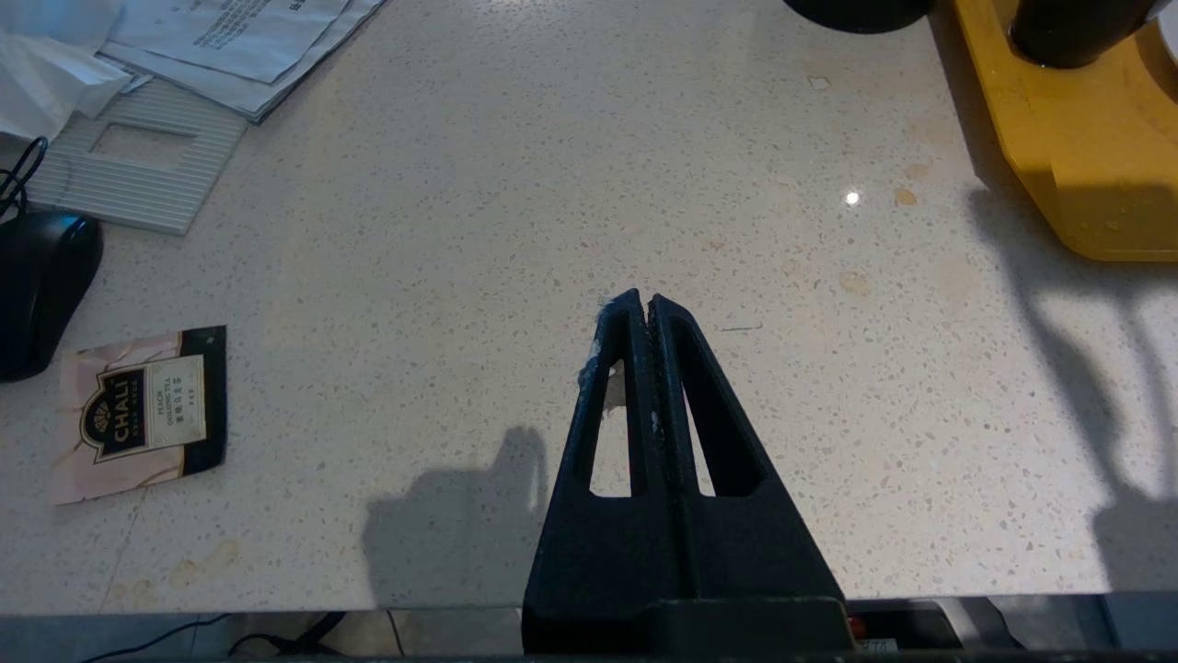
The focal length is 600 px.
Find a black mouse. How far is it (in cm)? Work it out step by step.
Location: (51, 240)
Edge pixels: (51, 212), (51, 359)
Apparent size = 359 - 212 = 147 px
Physical size: about 9.7 cm
Distance = focal length * physical size / apparent size = 600 * 9.7 / 147 = 39.6 cm
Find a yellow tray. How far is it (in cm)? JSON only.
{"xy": [1086, 121], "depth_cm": 41.9}
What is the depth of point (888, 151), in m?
0.410
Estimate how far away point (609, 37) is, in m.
0.462
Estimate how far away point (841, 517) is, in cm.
31.3
